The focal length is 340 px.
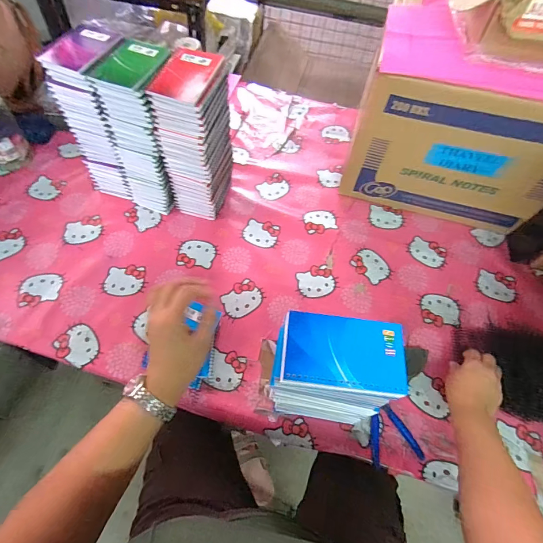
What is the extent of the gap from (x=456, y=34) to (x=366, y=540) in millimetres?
837

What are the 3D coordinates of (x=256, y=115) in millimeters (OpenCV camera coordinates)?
(-46, -435, 975)

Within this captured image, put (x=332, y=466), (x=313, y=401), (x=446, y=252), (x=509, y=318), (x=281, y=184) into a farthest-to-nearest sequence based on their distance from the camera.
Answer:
1. (x=281, y=184)
2. (x=446, y=252)
3. (x=509, y=318)
4. (x=332, y=466)
5. (x=313, y=401)

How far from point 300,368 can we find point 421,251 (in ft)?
1.705

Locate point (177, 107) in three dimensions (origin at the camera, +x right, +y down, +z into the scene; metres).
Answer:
(-0.150, -0.256, 0.542)

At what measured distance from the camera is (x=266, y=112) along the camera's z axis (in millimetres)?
984

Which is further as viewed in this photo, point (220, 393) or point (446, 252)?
point (446, 252)

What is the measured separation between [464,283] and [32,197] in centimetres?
98.3

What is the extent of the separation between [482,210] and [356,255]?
29.4 centimetres

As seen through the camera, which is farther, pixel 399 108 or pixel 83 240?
pixel 83 240

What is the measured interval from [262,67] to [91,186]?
1.102 m

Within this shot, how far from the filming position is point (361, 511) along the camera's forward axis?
54.2 cm

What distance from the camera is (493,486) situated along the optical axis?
0.394m

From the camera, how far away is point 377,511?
1.754ft

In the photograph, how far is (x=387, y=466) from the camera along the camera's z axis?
53.2 cm

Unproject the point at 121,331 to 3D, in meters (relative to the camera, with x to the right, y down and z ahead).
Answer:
(-0.284, 0.113, 0.615)

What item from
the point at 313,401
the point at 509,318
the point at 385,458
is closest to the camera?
the point at 313,401

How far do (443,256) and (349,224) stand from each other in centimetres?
21.4

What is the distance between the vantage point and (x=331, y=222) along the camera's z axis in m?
0.788

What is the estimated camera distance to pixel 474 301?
707 mm

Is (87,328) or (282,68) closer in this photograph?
(87,328)

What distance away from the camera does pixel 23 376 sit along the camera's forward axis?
45.47 inches

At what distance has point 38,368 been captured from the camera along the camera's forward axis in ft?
3.997
